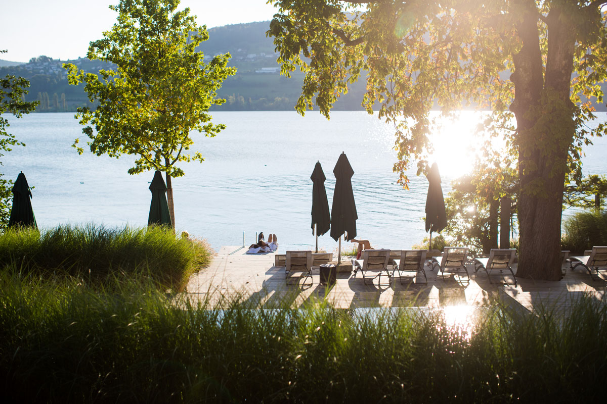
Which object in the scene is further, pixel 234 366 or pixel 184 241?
pixel 184 241

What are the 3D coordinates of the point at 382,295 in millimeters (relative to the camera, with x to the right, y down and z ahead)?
(1542, 1830, 9539)

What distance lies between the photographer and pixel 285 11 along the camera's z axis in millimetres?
10438

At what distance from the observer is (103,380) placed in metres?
4.30

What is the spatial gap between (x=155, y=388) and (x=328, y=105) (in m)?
9.19

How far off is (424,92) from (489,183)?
3385 mm

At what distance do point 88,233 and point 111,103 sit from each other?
28.0ft

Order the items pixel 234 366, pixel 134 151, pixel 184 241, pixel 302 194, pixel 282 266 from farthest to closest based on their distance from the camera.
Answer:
pixel 302 194 > pixel 134 151 > pixel 282 266 > pixel 184 241 > pixel 234 366

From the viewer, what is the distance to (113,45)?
55.2 ft

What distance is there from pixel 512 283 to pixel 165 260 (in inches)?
284

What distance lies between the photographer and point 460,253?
10664 mm

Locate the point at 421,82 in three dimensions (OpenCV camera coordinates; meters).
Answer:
(2.71, -2.76, 11.21)

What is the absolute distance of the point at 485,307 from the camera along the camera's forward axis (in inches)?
207

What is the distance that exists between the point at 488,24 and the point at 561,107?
88.5 inches

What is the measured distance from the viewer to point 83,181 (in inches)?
2226

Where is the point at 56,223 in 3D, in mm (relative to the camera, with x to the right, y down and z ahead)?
(-17824, 1587, 35094)

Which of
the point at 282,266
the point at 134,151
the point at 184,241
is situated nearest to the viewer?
the point at 184,241

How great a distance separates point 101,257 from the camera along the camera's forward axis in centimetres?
908

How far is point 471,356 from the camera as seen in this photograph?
438 cm

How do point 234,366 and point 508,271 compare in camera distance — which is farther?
point 508,271

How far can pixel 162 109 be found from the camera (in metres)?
17.2

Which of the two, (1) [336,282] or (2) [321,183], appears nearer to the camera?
(1) [336,282]

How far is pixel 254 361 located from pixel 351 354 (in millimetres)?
883
